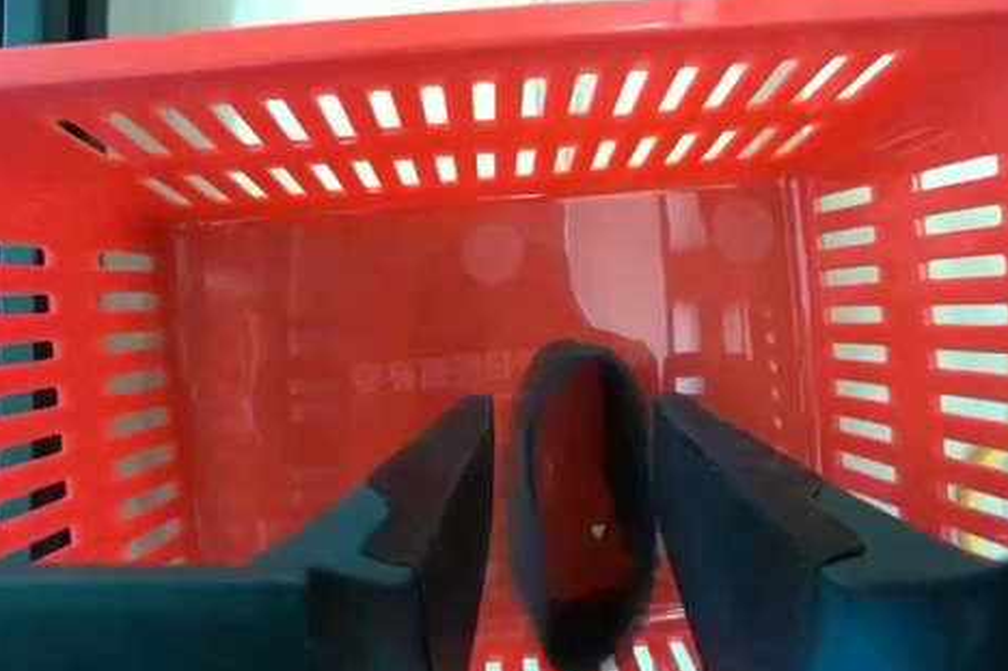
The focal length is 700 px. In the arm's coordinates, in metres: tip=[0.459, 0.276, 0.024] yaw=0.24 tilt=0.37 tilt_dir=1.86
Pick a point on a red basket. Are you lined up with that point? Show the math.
Red basket: pixel (16, 193)
Spot straight below the gripper: (577, 419)
Offset right in the image ≈ -0.079 m
Offset up in the image ≈ 0.035 m
Image right, in the arm's axes = (cos(yaw), sin(yaw)) = (cos(0.24), sin(0.24)) = (0.971, 0.238)
Image up, in the arm's axes = (-sin(yaw), cos(yaw)) = (-0.238, 0.971)
Move = offset right · image right + offset up · image up = -0.079 · (0.971, 0.238) + 0.035 · (-0.238, 0.971) = (-0.085, 0.015) m
Target = tip + move = (0.459, 0.276) + (-0.085, 0.015) = (0.374, 0.291) m
Length of the move = √((-0.085)² + 0.015²) = 0.086 m
Lined up (within 0.02 m)? 0.086 ≥ 0.02, so no
